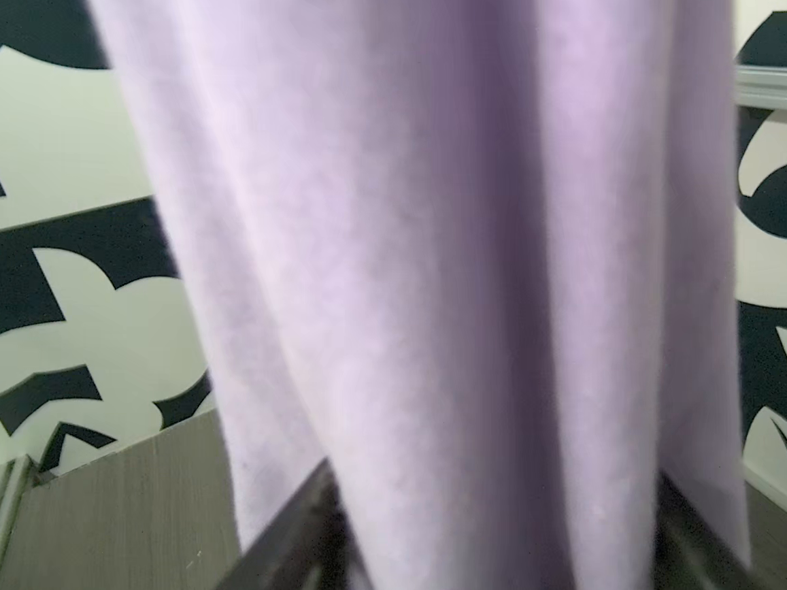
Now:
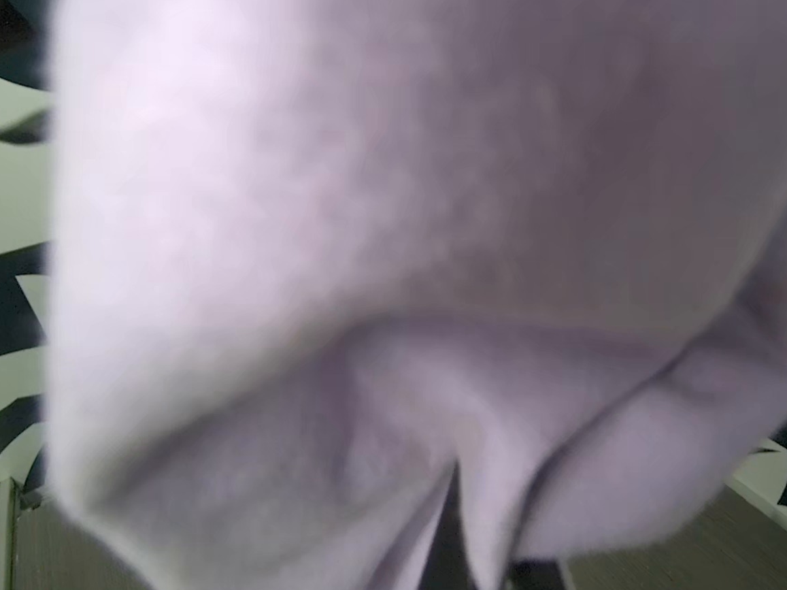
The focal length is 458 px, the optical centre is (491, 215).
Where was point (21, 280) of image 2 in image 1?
[38, 253]
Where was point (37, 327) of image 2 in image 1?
[54, 302]
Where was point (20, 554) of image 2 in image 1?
[17, 530]
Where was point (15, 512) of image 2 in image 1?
[24, 488]
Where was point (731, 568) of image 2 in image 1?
out of view
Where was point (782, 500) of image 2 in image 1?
out of view
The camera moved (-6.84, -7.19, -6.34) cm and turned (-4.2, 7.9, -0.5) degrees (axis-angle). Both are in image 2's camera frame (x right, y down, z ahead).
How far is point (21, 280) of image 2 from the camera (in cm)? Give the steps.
In image 1: (38, 253)
Lens distortion: small
Corrected for the turn = (38, 253) rotated by (4.2, -7.9, 0.5) degrees = (-106, 218)
Shift in x = -106 - 21 = -127 px
Pixels from centre = -106 - 491 = -597 px
Depth = (focal length * move right - pixels from centre * move ahead) / shift = (458 * (-6.84) - (-597) * (-6.34)) / (-127) = (-3132.72 - 3784.98) / (-127) = -6917.7 / (-127) = 54.5 cm
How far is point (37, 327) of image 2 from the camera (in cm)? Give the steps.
In image 1: (54, 302)
Lens distortion: small
Corrected for the turn = (54, 302) rotated by (4.2, -7.9, 0.5) degrees = (-80, 274)
Shift in x = -80 - 37 = -117 px
Pixels from centre = -80 - 491 = -571 px
Depth = (focal length * move right - pixels from centre * move ahead) / shift = (458 * (-6.84) - (-571) * (-6.34)) / (-117) = (-3132.72 - 3620.14) / (-117) = -6752.86 / (-117) = 57.7 cm
